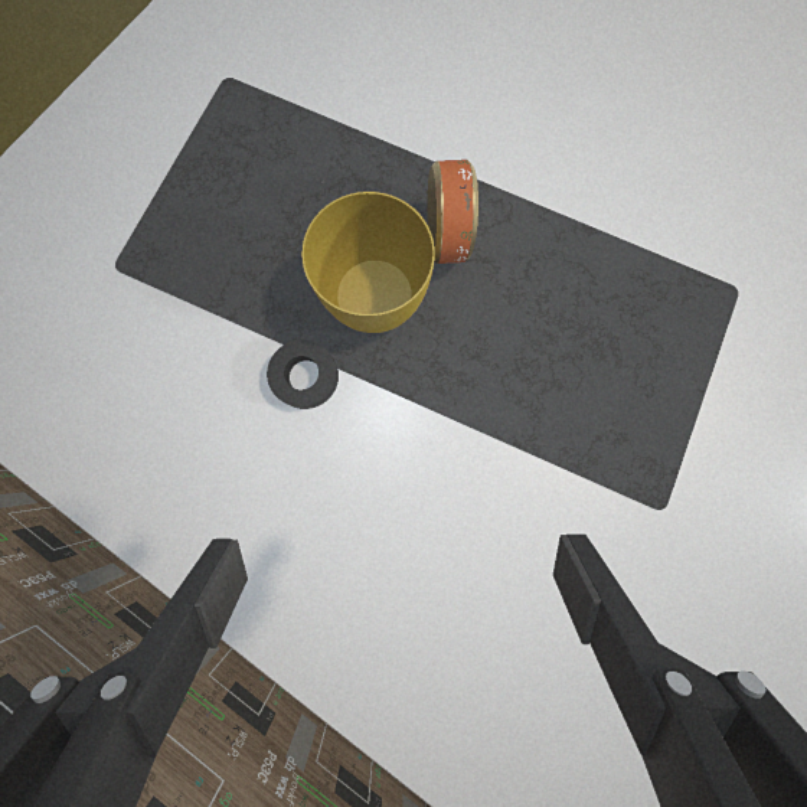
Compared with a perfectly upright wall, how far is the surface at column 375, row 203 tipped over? approx. 1 degree
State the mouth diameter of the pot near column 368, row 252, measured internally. approx. 10.2 cm
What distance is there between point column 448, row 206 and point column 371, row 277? approx. 10.7 cm
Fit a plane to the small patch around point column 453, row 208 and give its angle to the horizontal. approx. 28 degrees
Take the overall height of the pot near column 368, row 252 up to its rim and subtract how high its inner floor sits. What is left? approx. 8.2 cm
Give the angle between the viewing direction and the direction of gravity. approx. 8 degrees
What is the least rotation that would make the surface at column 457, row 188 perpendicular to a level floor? approx. 83 degrees
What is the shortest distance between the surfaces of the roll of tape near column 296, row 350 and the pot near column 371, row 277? approx. 2.9 cm
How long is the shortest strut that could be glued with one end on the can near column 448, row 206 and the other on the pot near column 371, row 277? approx. 1.0 cm
